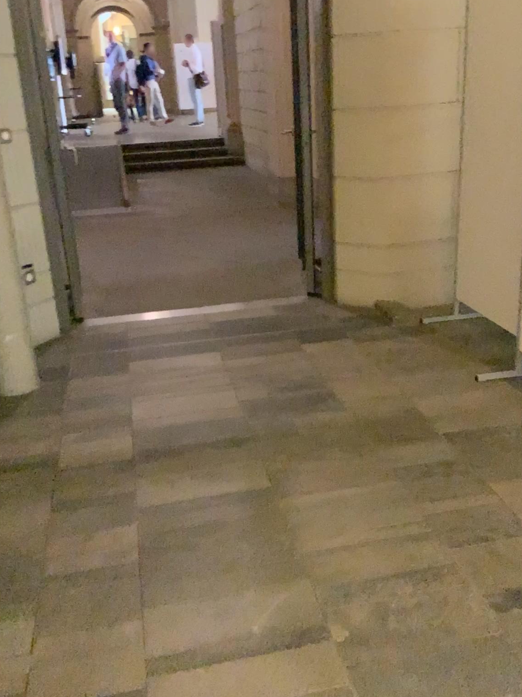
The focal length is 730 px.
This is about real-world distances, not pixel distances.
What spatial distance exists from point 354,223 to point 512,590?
2753 millimetres

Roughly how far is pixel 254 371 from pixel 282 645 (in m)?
1.91

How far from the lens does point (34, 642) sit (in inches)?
81.5

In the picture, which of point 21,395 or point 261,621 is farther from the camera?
point 21,395

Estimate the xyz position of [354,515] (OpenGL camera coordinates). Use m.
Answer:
(0.32, -0.57, -2.54)

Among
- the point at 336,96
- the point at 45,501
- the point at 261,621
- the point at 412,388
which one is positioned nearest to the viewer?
the point at 261,621

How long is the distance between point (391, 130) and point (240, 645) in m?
3.16

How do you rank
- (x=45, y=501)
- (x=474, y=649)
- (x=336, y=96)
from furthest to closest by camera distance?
1. (x=336, y=96)
2. (x=45, y=501)
3. (x=474, y=649)

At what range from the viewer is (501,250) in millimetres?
3690

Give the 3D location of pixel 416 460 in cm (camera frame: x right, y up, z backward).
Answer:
(60, -43, -286)

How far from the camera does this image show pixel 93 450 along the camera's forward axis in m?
3.08

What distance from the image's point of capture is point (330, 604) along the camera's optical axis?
2.14 m

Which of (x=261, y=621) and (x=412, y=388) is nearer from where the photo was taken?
(x=261, y=621)

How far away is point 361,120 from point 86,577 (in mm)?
3016

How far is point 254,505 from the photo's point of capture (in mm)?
2643

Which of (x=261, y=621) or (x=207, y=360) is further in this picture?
(x=207, y=360)

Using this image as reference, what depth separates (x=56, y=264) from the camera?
4517 millimetres

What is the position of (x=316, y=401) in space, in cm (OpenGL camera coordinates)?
(26, -25, -340)

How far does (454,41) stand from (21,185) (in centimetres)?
256

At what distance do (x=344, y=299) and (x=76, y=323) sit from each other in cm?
170

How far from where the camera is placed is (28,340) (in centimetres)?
375

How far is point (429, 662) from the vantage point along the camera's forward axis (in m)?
1.92

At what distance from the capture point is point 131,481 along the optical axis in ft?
9.33
